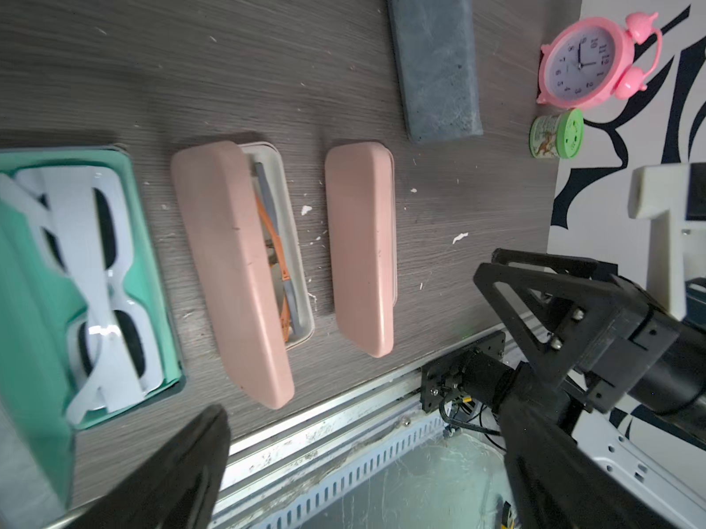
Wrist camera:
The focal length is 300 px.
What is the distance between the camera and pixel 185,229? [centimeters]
20.1 centimeters
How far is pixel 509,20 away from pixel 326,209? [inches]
14.7 inches
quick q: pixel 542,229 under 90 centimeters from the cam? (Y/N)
Y
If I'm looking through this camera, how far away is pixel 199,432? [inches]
3.4 inches
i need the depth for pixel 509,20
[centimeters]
39.3 centimeters
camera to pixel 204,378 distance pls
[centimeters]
24.7 centimeters
